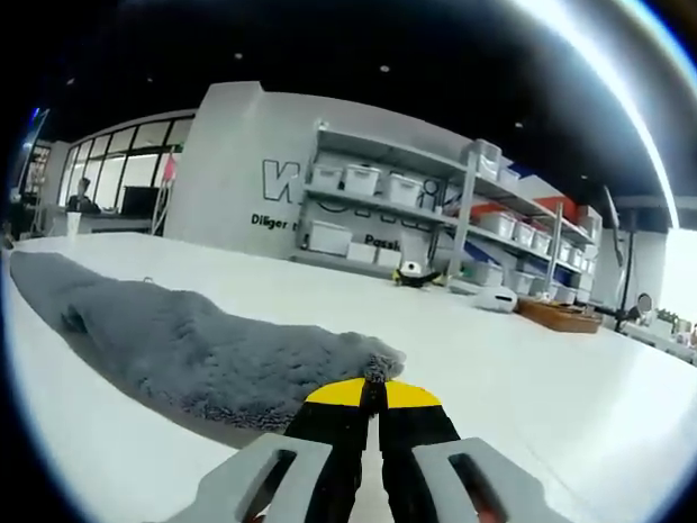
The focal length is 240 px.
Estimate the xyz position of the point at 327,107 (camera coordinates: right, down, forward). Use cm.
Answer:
(-28.3, -185.3, 242.3)

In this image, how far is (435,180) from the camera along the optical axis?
2613 millimetres

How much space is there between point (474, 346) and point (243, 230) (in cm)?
262.2

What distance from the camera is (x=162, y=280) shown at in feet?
1.08

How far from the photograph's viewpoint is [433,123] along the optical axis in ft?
8.46

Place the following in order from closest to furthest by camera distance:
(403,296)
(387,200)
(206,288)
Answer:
(206,288) → (403,296) → (387,200)

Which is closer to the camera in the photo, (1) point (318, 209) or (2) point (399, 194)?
(2) point (399, 194)

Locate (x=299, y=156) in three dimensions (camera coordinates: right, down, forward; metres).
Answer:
(-0.564, -1.179, 2.466)

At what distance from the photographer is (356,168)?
1893mm

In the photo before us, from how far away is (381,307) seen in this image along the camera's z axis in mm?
488

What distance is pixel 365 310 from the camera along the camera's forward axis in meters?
0.44

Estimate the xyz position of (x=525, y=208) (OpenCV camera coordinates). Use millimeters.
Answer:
(2279, -726, 2417)

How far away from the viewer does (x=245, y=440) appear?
0.10 m

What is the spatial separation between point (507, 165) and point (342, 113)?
8.050ft

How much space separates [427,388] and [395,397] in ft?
0.44

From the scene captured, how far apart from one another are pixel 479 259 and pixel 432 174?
4.099 feet

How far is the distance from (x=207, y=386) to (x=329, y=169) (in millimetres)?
2150

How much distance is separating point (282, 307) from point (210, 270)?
0.26 meters

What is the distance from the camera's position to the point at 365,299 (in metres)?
0.53

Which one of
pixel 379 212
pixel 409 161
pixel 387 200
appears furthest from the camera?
pixel 379 212

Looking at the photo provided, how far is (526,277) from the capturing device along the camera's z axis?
2311 millimetres

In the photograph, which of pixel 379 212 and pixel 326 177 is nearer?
pixel 326 177

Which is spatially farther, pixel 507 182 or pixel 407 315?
pixel 507 182
